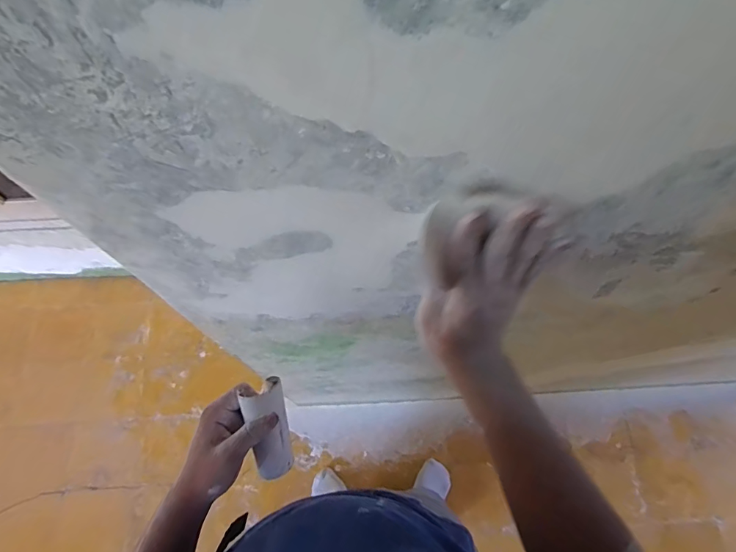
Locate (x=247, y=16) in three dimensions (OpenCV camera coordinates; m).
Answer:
(-0.044, -0.094, 0.160)

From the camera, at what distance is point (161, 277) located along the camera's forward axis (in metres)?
0.381

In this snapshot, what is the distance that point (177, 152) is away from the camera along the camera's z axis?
0.229m

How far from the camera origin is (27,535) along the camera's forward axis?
4.252 feet

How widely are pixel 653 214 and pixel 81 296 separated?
68.62 inches

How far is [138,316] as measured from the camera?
1536 mm

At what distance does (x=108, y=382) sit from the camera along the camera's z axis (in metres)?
1.490

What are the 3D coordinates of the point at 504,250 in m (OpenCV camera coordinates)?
(0.100, -0.018, 0.328)

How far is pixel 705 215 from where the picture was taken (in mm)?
338

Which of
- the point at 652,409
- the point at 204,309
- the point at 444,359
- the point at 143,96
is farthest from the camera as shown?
the point at 652,409

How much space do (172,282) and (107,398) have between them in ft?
4.341

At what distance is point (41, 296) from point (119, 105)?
5.751ft

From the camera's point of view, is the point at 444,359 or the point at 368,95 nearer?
the point at 368,95

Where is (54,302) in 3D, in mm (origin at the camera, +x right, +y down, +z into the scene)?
(-1115, 93, 1557)

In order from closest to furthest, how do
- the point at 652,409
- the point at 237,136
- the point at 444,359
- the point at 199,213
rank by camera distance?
1. the point at 237,136
2. the point at 199,213
3. the point at 444,359
4. the point at 652,409

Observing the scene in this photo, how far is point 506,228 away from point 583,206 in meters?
0.053

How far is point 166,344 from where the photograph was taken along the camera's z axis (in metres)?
1.510

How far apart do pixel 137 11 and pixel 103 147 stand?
0.289ft

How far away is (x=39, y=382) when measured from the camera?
1.484m

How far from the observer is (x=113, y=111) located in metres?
0.199

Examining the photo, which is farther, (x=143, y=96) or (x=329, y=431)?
(x=329, y=431)

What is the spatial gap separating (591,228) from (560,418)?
4.070ft
